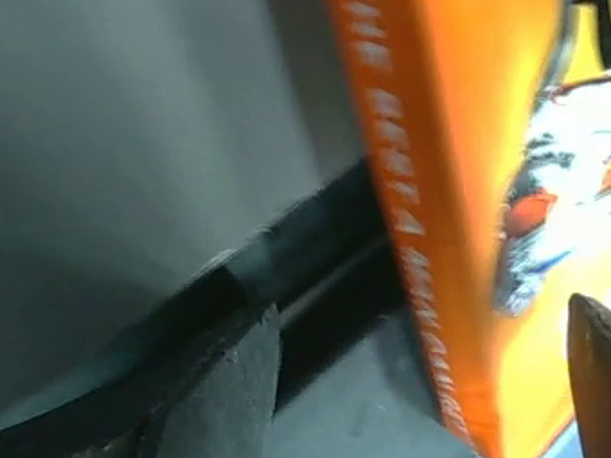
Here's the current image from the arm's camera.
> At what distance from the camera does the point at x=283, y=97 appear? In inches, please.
4.5 in
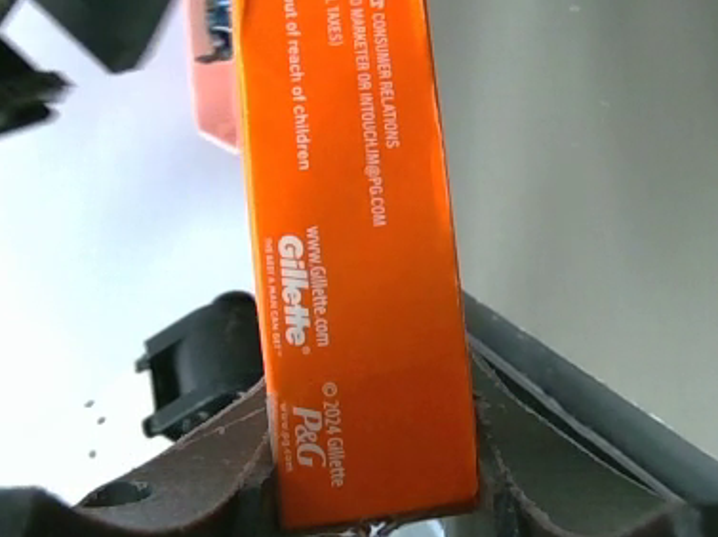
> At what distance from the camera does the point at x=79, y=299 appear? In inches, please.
29.0 in
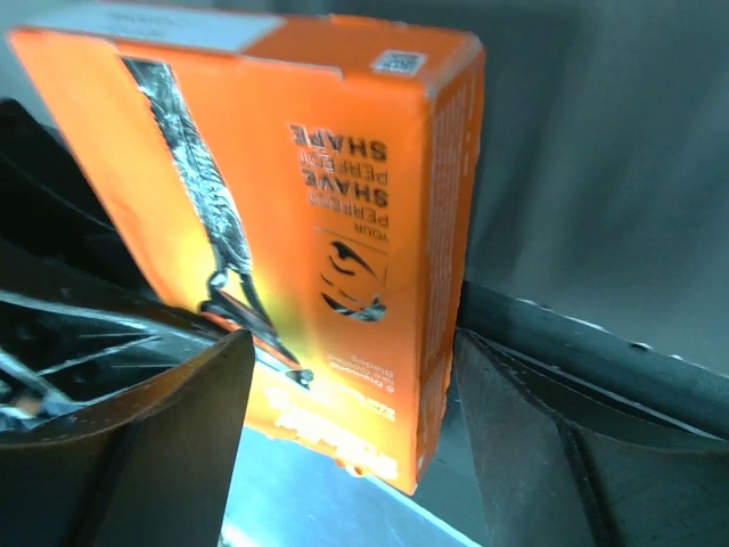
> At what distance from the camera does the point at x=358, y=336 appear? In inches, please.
4.9 in
